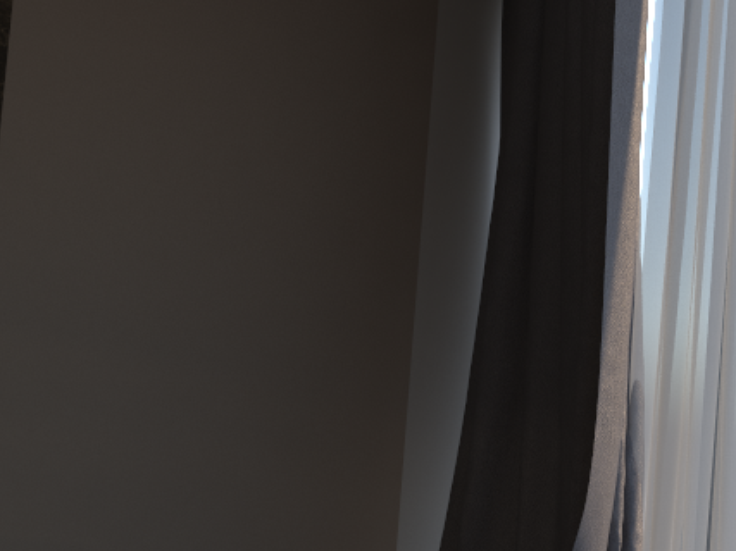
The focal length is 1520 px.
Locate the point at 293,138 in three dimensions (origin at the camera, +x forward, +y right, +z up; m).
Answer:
(5.32, -0.23, 0.46)

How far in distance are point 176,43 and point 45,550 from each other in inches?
66.7

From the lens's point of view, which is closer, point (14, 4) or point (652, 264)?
point (652, 264)

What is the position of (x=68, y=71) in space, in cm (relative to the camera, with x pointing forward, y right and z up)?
(530, -93, 66)

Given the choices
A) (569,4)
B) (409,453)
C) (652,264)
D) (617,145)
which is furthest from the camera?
(409,453)

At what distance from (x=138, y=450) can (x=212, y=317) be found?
1.60 ft

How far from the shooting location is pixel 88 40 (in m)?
5.32

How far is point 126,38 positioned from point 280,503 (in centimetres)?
161

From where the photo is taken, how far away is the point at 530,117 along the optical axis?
439 cm

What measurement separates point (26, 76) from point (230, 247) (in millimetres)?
824

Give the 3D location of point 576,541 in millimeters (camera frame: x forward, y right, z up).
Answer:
(3338, 451, -590)

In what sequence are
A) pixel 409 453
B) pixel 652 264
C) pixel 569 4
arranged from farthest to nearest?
pixel 409 453, pixel 569 4, pixel 652 264

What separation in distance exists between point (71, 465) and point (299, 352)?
0.79 meters

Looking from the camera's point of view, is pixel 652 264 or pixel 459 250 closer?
pixel 652 264

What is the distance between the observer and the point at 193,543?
5179mm

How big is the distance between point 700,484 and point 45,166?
2.89m

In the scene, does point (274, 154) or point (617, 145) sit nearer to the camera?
point (617, 145)

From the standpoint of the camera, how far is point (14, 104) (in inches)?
208

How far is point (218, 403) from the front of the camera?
5.23 meters

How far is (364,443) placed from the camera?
17.2 ft

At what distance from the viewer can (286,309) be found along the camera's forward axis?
17.3 feet

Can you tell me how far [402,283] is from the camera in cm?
530

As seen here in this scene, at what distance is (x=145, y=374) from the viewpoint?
5224 mm
